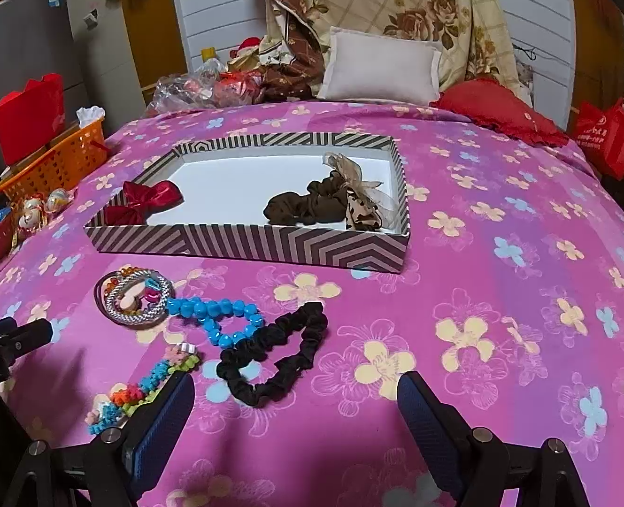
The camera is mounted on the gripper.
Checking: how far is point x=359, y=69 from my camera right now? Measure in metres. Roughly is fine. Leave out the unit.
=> 0.84
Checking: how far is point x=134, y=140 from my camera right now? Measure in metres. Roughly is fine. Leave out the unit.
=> 0.65
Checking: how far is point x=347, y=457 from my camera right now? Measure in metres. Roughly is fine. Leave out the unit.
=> 0.12
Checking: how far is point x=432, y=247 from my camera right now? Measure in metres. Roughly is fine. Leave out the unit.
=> 0.24
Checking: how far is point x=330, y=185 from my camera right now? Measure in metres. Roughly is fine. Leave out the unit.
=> 0.28
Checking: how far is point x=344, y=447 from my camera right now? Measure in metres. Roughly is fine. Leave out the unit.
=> 0.12
